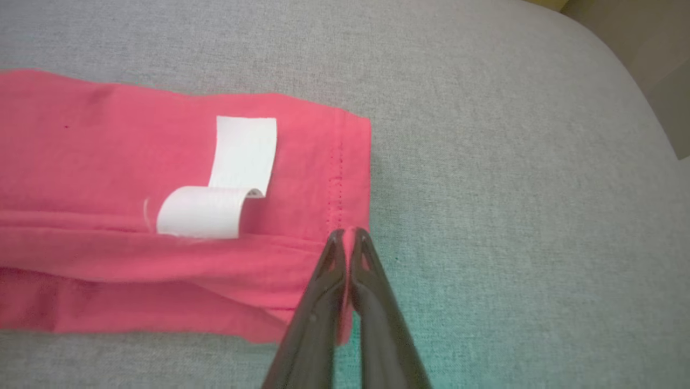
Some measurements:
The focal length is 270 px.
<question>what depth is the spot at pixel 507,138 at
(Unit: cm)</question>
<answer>It's roughly 18.1cm from the lens.</answer>
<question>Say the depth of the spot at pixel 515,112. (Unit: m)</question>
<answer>Its depth is about 0.193m.</answer>
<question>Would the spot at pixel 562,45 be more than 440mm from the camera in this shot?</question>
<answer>no</answer>
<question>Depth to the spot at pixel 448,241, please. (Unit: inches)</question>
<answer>Looks like 5.8in.</answer>
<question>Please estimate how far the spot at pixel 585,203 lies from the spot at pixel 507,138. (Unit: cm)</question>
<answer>Close to 6.6cm.</answer>
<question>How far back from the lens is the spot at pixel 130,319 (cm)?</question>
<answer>I'd say 10.8cm.</answer>
